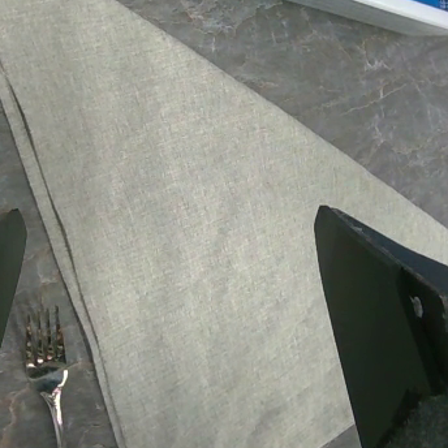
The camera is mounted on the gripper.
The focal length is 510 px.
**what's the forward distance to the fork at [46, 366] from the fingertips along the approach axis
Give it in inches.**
1.1 inches.

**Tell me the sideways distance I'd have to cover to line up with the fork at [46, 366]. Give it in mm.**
Left 84 millimeters.

